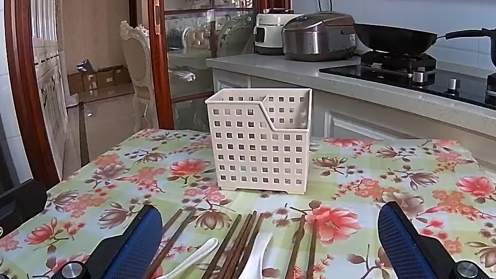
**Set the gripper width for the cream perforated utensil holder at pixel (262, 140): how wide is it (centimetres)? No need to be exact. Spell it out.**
Fifteen centimetres.

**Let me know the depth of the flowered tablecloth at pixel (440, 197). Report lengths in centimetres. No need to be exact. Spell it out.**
Forty-two centimetres.

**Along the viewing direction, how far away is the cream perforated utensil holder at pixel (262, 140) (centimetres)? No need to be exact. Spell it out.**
Forty-four centimetres.

